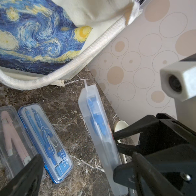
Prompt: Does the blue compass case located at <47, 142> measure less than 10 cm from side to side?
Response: yes

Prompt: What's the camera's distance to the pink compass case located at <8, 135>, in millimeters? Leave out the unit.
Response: 184

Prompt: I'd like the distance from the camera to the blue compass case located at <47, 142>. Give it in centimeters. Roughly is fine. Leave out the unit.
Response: 22

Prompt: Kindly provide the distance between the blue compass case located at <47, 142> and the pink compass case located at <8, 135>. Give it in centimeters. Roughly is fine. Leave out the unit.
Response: 7

